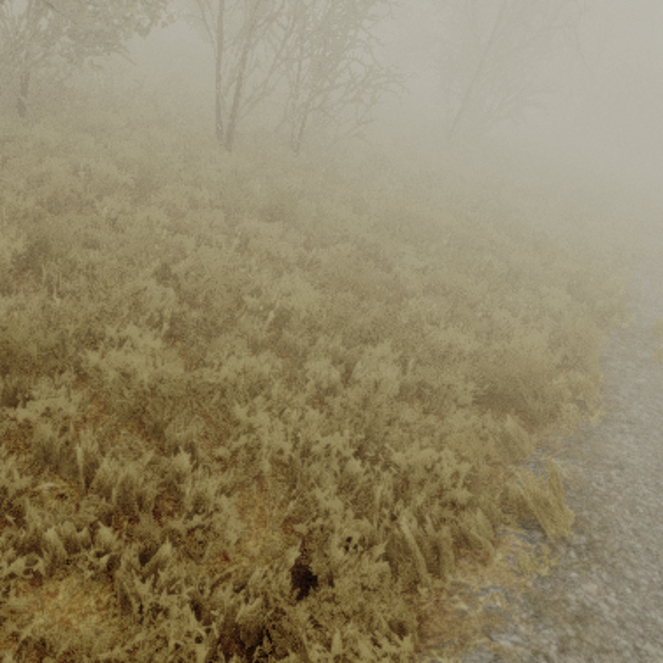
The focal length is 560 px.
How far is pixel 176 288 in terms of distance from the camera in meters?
6.13

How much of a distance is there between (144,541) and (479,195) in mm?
12419

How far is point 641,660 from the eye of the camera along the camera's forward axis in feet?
11.4

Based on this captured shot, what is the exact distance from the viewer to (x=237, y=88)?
10917 millimetres

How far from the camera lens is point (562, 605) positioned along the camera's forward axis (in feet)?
12.1

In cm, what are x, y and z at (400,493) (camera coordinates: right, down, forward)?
(51, 125, 453)

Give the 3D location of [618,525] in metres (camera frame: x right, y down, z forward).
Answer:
(2.11, 1.43, 4.53)

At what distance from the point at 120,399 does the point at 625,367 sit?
6.16 m

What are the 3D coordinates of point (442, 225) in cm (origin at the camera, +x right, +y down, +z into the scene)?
(206, -206, 1094)

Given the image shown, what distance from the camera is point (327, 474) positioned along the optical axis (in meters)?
4.30

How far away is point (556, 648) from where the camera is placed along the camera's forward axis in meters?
3.41

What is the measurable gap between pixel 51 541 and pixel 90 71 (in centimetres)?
1473

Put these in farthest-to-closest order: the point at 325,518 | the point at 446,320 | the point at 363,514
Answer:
the point at 446,320
the point at 363,514
the point at 325,518

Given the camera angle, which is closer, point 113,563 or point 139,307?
point 113,563

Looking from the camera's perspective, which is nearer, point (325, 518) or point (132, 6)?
point (325, 518)

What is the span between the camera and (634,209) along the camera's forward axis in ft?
67.8

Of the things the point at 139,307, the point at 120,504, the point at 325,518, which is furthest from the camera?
the point at 139,307

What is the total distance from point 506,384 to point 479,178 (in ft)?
39.9

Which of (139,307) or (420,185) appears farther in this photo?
(420,185)

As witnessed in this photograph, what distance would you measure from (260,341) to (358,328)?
131cm

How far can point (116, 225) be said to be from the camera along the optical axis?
7.08 metres

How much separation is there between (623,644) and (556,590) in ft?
1.37
